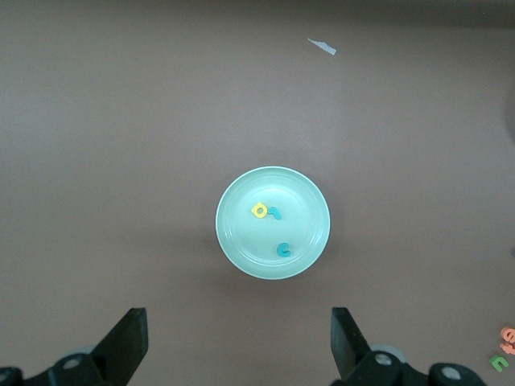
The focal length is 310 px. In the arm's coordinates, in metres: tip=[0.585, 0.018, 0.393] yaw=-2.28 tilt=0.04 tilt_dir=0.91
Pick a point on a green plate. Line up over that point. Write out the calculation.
Green plate: at (251, 239)
Going straight down, the gripper lands at: (262, 211)
Gap right in the picture ≈ -0.021 m
Gap up in the picture ≈ -0.049 m
Picture right, in the arm's axes = (cos(yaw), sin(yaw)) = (cos(-2.28), sin(-2.28)) = (-0.651, -0.759)
Picture up, in the arm's axes = (-sin(yaw), cos(yaw)) = (0.759, -0.651)
Move = gap right * picture right + gap up * picture up = -0.021 * (-0.651, -0.759) + (-0.049) * (0.759, -0.651) = (-0.024, 0.048) m
New position = tip + move = (0.585, 0.018) + (-0.024, 0.048) = (0.561, 0.066) m
Length of the move = sqrt((-0.024)^2 + 0.048^2) = 0.054 m
Lined up before the move (within 0.02 m)? 0.054 >= 0.02, so no
